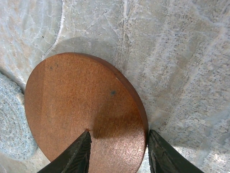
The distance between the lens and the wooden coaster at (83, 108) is 97 mm.
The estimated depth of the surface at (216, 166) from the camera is 83 mm.
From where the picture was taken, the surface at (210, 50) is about 69 mm away.
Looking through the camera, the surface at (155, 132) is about 87 mm away.
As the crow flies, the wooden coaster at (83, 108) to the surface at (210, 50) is 82 mm.
